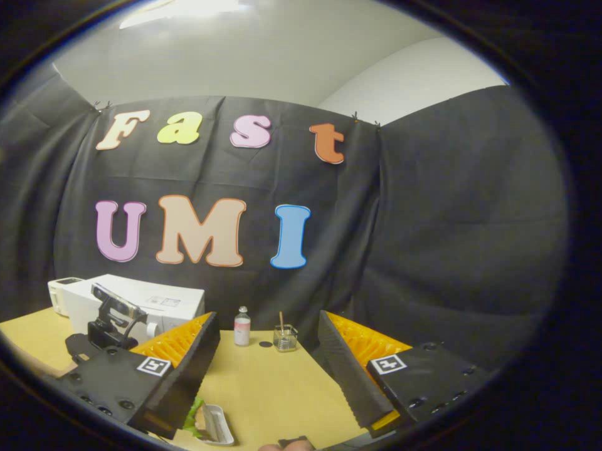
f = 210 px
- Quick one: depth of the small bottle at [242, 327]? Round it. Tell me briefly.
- Somewhere near 63 centimeters.
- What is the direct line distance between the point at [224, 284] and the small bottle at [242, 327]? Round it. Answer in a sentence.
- My estimate is 22 centimeters.
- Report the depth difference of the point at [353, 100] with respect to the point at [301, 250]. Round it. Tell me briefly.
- About 61 centimeters further away.
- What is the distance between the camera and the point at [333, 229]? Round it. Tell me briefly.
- Around 91 centimeters.
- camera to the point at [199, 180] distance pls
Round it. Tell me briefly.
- Close to 77 centimeters.
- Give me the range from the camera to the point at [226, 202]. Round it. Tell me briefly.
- 79 centimeters, roughly.
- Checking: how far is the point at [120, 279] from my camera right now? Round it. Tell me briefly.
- Depth: 50 centimeters.
